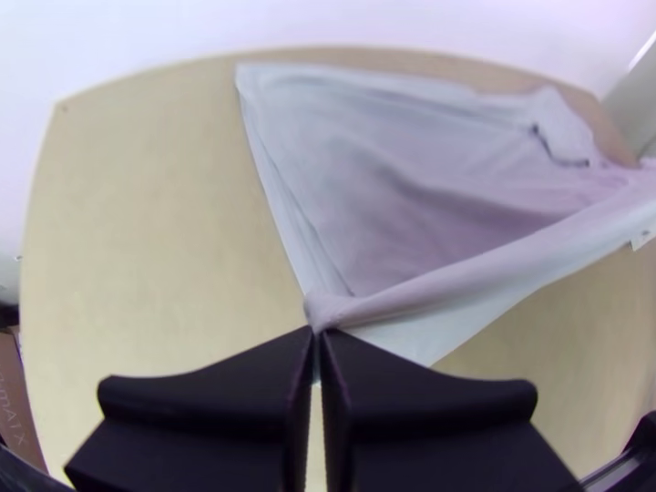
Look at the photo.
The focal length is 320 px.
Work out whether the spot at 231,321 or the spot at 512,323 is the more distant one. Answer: the spot at 512,323
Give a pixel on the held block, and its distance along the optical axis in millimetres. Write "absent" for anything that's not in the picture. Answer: absent
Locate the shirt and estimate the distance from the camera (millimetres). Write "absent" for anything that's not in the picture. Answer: 410,183, 298mm
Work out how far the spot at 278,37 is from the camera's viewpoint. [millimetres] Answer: ~359mm
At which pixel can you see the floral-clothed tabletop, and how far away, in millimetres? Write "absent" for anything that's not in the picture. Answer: absent
